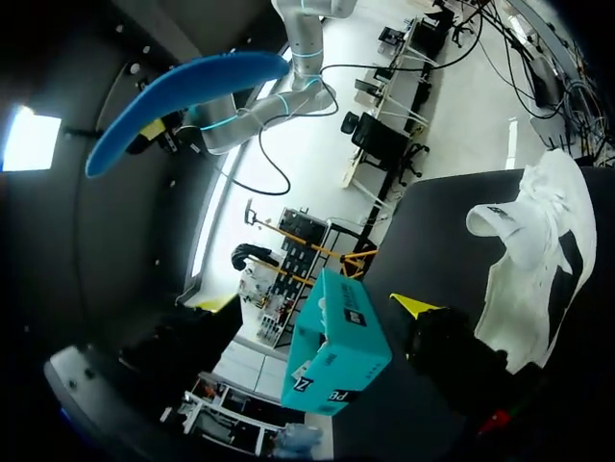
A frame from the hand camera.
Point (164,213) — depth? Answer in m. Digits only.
2.80

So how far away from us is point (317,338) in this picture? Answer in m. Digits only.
0.72

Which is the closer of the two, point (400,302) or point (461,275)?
point (400,302)

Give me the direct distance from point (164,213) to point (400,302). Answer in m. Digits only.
3.75

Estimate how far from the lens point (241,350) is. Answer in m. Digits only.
2.72

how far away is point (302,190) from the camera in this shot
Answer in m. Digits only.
3.19

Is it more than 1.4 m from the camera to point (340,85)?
yes

